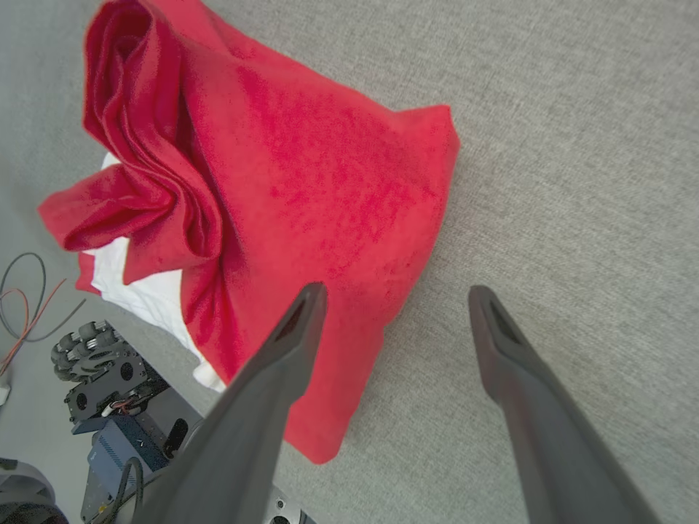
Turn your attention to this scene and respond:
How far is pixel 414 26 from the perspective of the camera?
0.156 metres

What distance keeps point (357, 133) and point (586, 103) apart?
89 mm

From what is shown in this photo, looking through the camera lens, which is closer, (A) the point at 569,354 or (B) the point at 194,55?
(A) the point at 569,354

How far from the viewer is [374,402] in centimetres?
16.4

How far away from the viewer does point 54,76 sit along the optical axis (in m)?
0.274

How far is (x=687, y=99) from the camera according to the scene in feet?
0.377

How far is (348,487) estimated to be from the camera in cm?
17.5

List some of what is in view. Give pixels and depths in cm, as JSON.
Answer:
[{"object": "red cloth", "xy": [297, 181], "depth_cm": 14.7}]

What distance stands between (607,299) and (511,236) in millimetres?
42

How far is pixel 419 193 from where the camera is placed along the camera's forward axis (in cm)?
12.2

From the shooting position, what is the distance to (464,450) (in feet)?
0.481

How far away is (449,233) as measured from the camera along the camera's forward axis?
148 mm

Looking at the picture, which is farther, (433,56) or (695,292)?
(433,56)

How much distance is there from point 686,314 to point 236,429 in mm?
147

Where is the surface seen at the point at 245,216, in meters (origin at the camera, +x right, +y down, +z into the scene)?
(-0.045, -0.020, 0.158)

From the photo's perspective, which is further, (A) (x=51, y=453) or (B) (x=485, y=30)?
(A) (x=51, y=453)

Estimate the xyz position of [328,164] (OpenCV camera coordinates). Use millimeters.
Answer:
(-8, -38, 139)

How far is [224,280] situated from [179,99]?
82 mm
